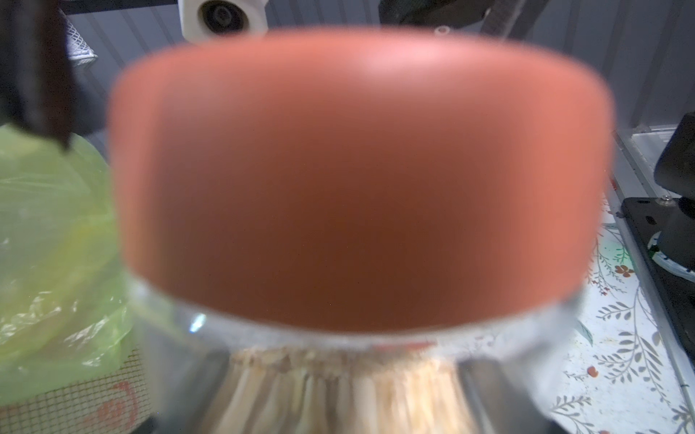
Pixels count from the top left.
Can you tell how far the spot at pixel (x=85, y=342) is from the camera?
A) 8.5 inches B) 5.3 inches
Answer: B
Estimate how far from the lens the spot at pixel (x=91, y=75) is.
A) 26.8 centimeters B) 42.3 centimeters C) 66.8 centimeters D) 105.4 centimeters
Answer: B
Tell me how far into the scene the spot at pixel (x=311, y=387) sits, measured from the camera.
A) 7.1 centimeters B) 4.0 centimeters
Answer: A
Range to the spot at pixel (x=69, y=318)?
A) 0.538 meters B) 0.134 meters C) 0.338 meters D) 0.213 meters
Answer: B
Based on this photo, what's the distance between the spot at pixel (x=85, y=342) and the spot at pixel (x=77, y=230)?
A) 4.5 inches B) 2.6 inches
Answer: B
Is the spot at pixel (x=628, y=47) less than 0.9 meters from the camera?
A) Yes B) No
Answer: A
